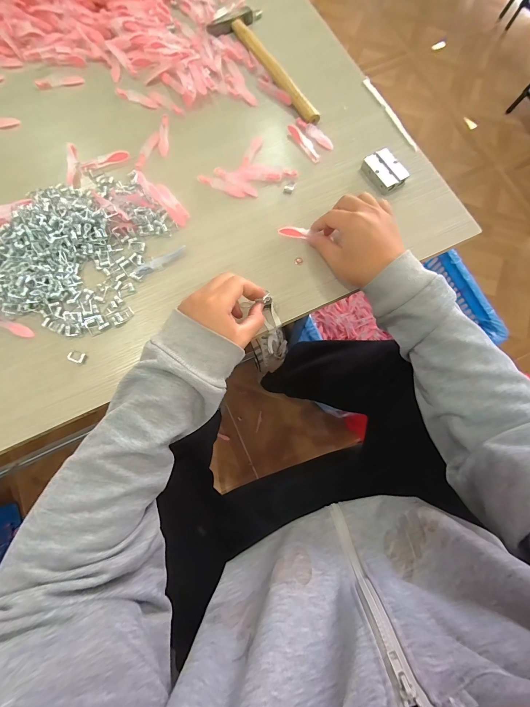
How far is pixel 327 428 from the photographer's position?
111.2cm

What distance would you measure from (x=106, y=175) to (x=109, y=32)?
1.004 feet

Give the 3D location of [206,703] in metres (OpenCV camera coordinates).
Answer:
(-0.042, 0.254, 0.210)

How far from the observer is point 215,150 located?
0.470 metres

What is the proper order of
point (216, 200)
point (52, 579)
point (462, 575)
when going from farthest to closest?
point (216, 200), point (462, 575), point (52, 579)

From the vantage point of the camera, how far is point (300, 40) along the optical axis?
0.538m

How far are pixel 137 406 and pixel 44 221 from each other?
0.324 meters

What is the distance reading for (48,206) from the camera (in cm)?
41.3

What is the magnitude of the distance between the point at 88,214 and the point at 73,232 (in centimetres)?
3.4

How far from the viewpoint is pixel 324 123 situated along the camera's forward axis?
0.482 meters

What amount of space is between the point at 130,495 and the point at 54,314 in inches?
10.97

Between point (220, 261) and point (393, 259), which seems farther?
point (220, 261)

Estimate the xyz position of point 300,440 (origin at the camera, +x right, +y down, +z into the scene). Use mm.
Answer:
(134, 333, 1101)

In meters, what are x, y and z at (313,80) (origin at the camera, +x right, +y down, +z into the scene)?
(0.087, -0.488, 0.516)

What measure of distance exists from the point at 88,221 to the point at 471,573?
60.5 centimetres

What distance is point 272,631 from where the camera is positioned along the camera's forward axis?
0.798 feet

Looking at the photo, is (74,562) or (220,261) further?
(220,261)

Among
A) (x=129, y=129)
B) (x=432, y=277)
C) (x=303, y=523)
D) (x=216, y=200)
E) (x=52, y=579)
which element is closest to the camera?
(x=52, y=579)

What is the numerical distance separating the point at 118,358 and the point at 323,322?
79.9cm

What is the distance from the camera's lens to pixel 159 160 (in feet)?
1.516

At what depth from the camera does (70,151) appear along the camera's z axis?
469 mm

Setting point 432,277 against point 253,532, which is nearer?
point 432,277

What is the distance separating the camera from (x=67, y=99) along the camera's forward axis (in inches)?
20.11
